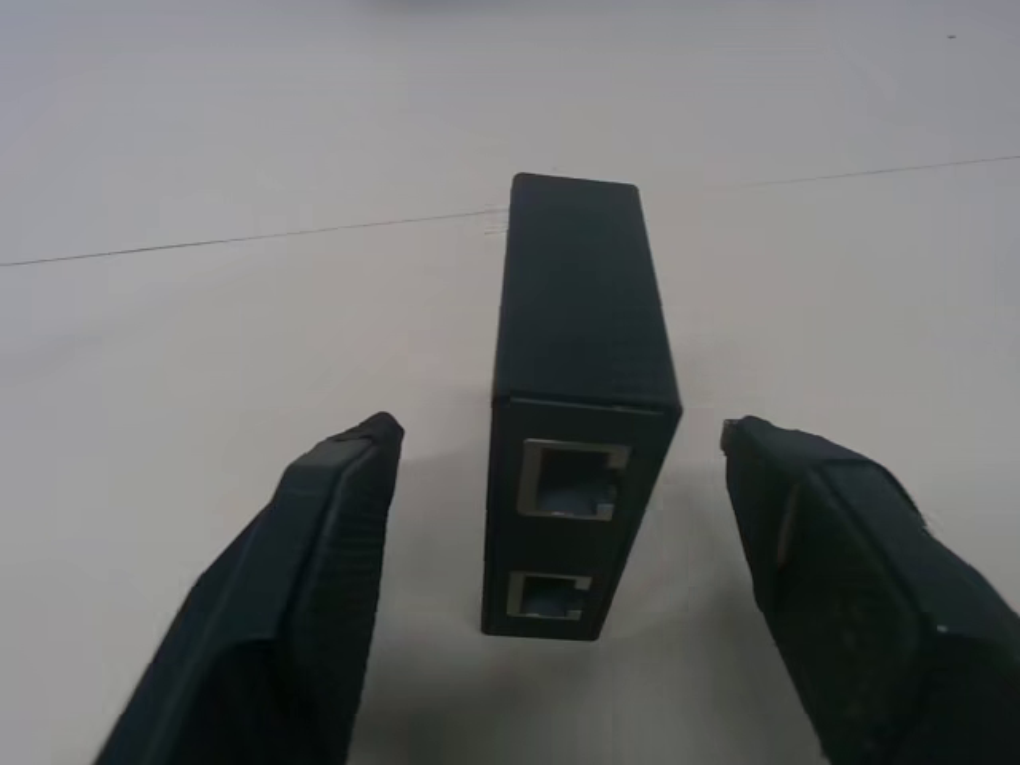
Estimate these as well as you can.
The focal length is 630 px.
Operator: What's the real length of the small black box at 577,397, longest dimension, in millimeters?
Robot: Approximately 71 millimeters
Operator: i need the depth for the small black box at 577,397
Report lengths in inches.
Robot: Approximately 2.6 inches
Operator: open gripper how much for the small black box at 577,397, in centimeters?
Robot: Approximately 2.0 centimeters
